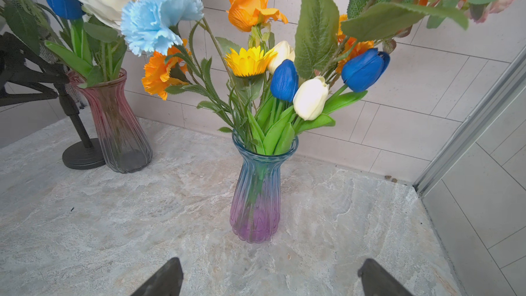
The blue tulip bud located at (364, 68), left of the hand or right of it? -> The side of the gripper that the blue tulip bud located at (364, 68) is on is the right.
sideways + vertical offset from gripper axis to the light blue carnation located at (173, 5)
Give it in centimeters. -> To center the light blue carnation located at (173, 5) on the tool axis, the gripper moves 8.4 centimeters to the left and 11.8 centimeters up.
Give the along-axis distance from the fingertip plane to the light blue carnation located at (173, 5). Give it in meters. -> The remaining forward travel before the fingers are even with the light blue carnation located at (173, 5) is 0.134 meters.
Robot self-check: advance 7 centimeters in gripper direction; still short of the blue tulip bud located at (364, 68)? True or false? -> true
